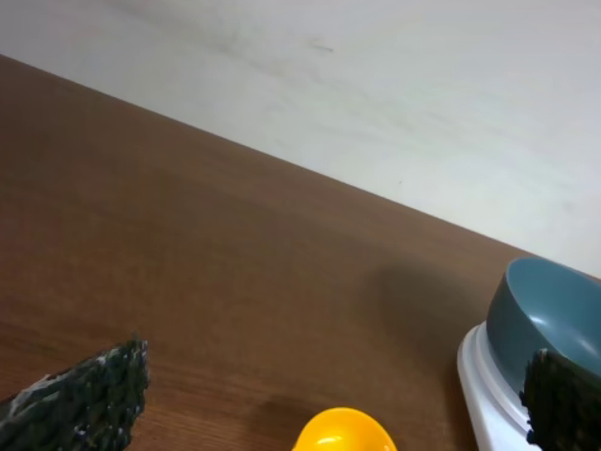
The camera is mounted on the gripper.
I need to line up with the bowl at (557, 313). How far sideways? Just about 21.4 cm to the right.
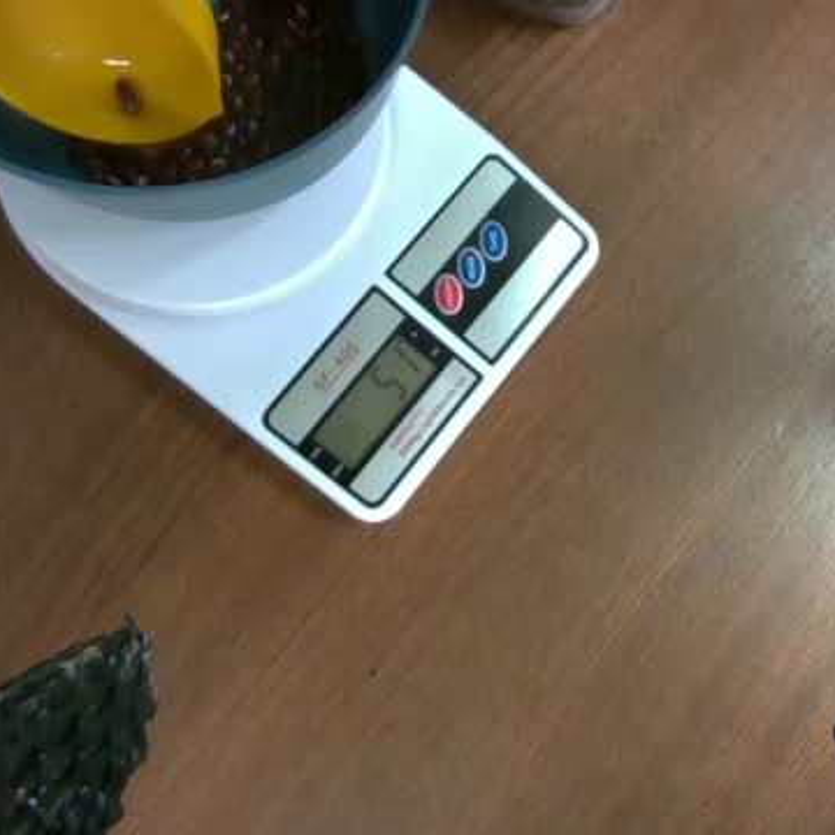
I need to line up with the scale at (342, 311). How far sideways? Just about 6.5 cm to the left.
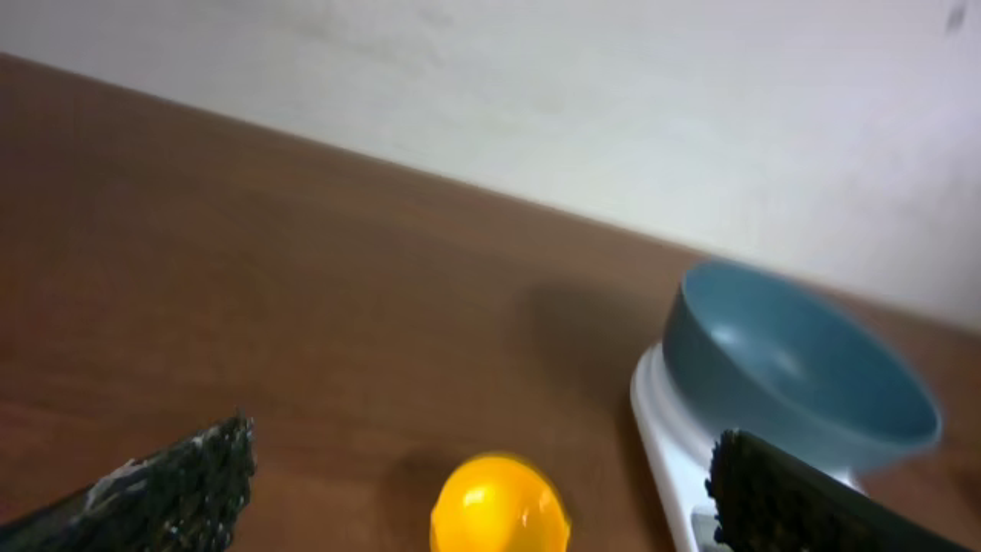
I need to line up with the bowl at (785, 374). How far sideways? Just about 23.4 cm to the right.
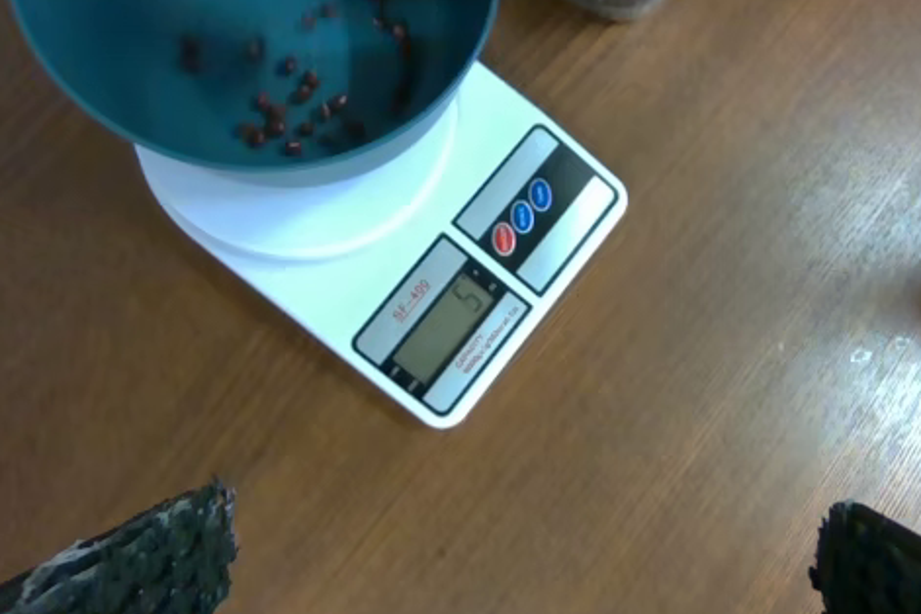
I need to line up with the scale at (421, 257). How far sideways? Just about 5.4 cm to the left.
